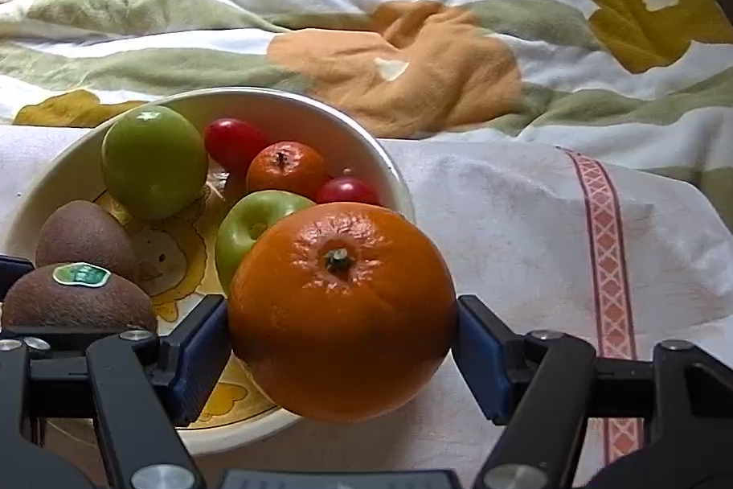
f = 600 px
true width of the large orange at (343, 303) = 49mm
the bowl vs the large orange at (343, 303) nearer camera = The large orange
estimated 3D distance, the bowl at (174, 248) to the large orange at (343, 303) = 189mm
